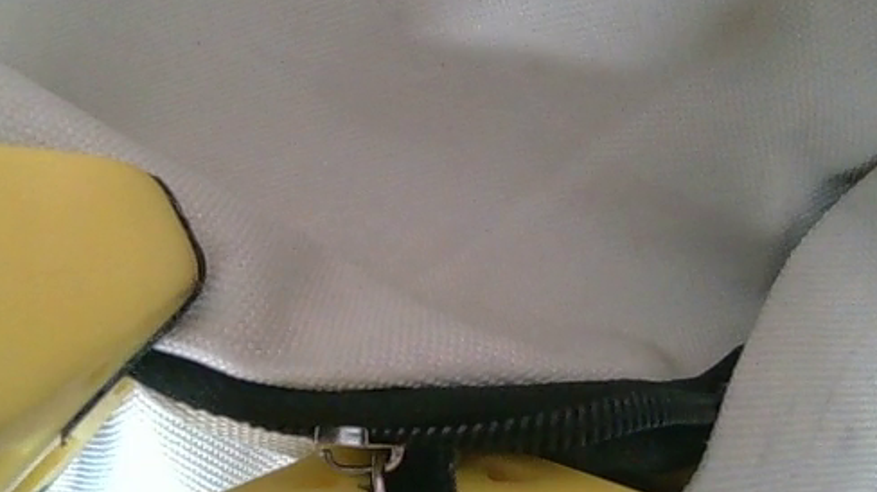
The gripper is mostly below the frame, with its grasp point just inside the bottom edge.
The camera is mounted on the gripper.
Operator: Sighting down the gripper, is the fabric at 504,70 within 2.8 centimetres of that line?
[1] Yes
[2] No
Robot: 2
Operator: If we only count the gripper's forward direction, how far is the fabric at 504,70 from the fingertips?
[1] 14.1 centimetres
[2] 27.4 centimetres
[3] 7.3 centimetres
[4] 3.7 centimetres
Robot: 3
